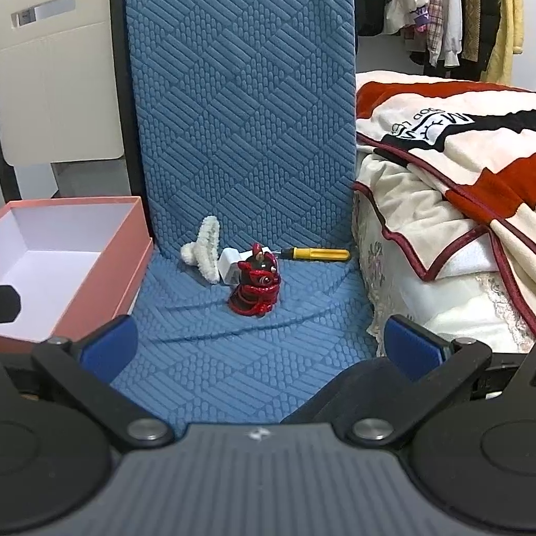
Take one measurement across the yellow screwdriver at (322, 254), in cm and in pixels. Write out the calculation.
Physical size ≈ 11.9 cm
Edges: (280, 253), (350, 255)
Size in pixels = √((350 - 280)² + (255 - 253)²) = 70 px
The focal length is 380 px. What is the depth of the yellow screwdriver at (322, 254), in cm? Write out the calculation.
Distance = focal length × physical size / size in pixels = 380 × 11.9 / 70 = 64.6 cm
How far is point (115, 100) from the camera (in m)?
0.551
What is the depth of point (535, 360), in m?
0.069
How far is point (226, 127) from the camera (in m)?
0.572
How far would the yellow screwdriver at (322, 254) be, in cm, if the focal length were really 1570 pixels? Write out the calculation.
Distance = focal length × physical size / size in pixels = 1570 × 11.9 / 70 = 266.9 cm
